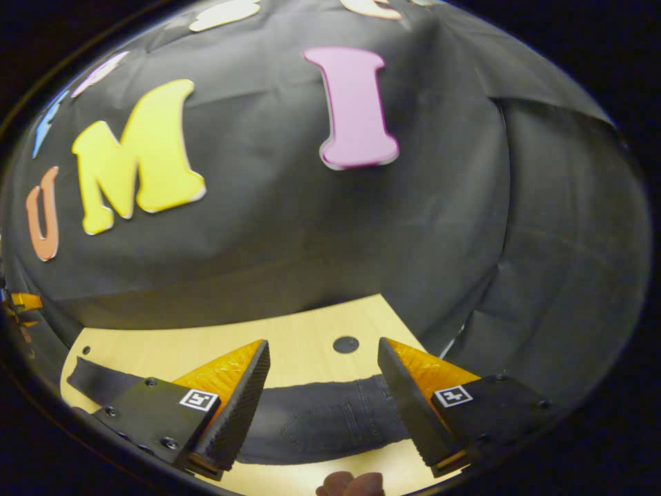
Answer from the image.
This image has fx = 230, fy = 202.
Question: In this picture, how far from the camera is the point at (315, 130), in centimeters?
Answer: 35.2 centimeters.

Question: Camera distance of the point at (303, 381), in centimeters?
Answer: 32.8 centimeters.

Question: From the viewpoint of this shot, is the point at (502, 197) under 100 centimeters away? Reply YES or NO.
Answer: YES.

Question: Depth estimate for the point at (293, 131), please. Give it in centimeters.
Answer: 34.1 centimeters.

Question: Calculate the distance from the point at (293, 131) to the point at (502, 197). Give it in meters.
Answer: 0.561 meters.

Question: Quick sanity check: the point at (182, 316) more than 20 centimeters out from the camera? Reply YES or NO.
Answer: YES.

